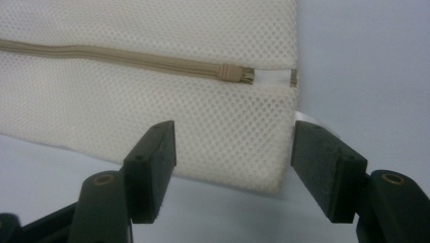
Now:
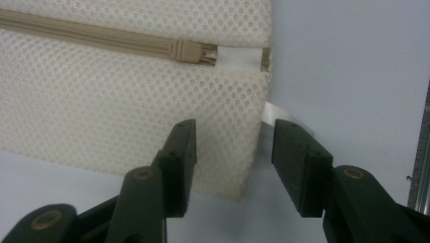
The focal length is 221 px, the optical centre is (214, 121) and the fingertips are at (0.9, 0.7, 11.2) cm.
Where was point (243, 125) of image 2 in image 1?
[277, 128]
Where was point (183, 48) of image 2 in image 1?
[227, 70]
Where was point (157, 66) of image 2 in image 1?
[207, 84]
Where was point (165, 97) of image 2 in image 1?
[213, 107]
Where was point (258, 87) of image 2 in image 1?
[288, 99]
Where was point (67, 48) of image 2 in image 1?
[137, 72]
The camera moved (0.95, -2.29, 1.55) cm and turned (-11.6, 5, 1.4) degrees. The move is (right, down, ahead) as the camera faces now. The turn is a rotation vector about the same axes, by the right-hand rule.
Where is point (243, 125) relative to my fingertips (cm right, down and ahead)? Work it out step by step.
Match in image 1: (277, 128)
Lens distortion: small
Corrected for the turn = (277, 128) rotated by (11.6, -5, -1.4) degrees = (257, 82)
Parallax in y = 82 - 125 = -43 px
Pixels from centre = 82 - 121 = -39 px
Depth = (focal length · move down - pixels from centre · move ahead) / parallax = (221 · (-2.29) - (-39) · 1.55) / (-43) = (-506.09 - (-60.45)) / (-43) = -445.64 / (-43) = 10.4 cm
Right of the camera = (x - centre x) · depth / focal length = (243 - 214) · 10.4 / 221 = 1.4 cm
Down from the camera = (y - centre y) · depth / focal length = (125 - 121) · 10.4 / 221 = 0.2 cm
From the fingertips = (right, down, depth) - fingertips = (1.4, 0.2, 10.4) - (0.9, 0.7, 11.2) = (0.5, -0.5, -0.8) cm
Is that point where the fingertips would close? yes
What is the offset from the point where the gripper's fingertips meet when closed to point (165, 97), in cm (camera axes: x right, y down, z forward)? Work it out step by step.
Match in image 1: (213, 107)
Lens distortion: small
Corrected for the turn = (213, 107) rotated by (11.6, -5, -1.4) degrees = (192, 61)
Parallax in y = 61 - 97 = -36 px
Pixels from centre = 61 - 121 = -60 px
Depth = (focal length · move down - pixels from centre · move ahead) / parallax = (221 · (-2.29) - (-60) · 1.55) / (-36) = (-506.09 - (-93)) / (-36) = -413.09 / (-36) = 11.5 cm
Right of the camera = (x - centre x) · depth / focal length = (165 - 214) · 11.5 / 221 = -2.5 cm
Down from the camera = (y - centre y) · depth / focal length = (97 - 121) · 11.5 / 221 = -1.2 cm
From the fingertips = (right, down, depth) - fingertips = (-2.5, -1.2, 11.5) - (0.9, 0.7, 11.2) = (-3.4, -1.9, 0.3) cm
Is that point where the fingertips would close? maybe
